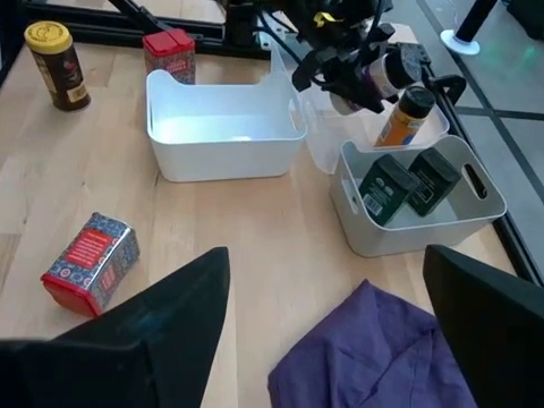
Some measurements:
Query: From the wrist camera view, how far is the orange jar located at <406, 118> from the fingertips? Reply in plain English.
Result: Straight-line range from the fingertips to the orange jar located at <406, 118>: 17.4 in.
